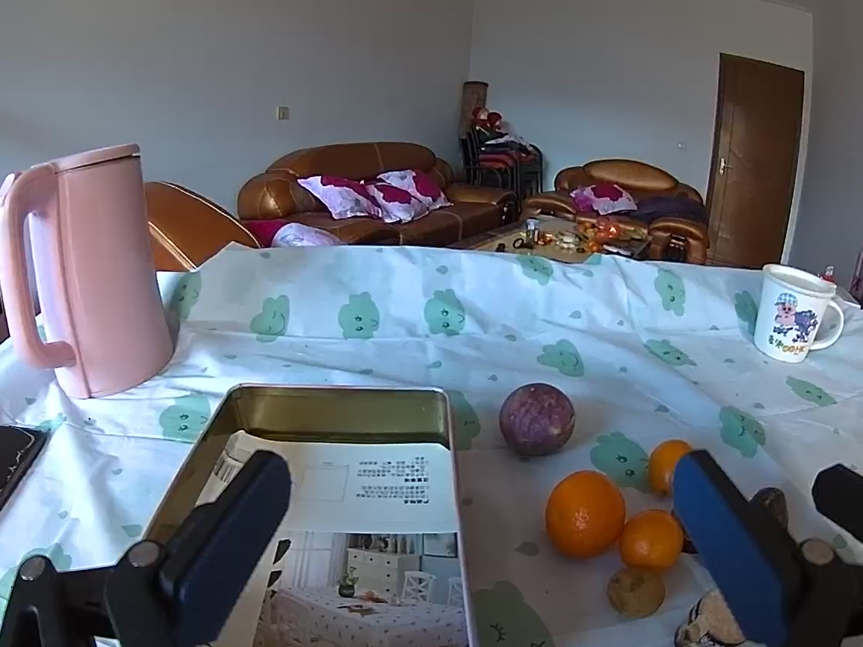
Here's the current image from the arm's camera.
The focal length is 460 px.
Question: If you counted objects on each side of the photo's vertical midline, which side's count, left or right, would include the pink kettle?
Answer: left

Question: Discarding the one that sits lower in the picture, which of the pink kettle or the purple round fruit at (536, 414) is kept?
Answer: the pink kettle

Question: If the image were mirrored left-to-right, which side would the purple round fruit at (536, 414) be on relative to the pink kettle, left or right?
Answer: left

